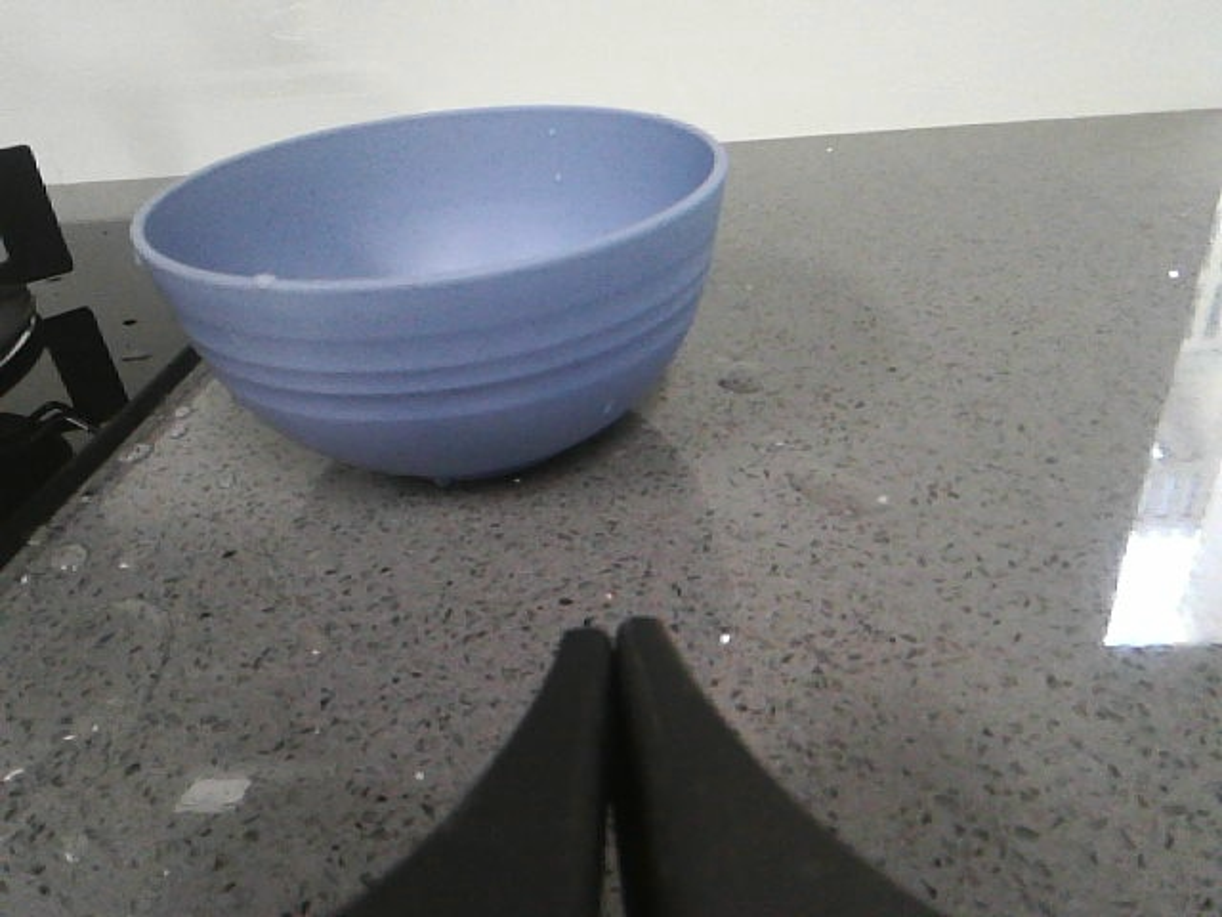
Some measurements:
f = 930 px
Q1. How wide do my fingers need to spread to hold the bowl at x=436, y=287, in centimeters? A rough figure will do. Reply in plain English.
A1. In reality, the bowl at x=436, y=287 is 12 centimeters wide.

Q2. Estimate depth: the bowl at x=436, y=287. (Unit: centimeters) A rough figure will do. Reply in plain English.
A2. Seen from the camera, the bowl at x=436, y=287 lies at a depth of 18 centimeters.

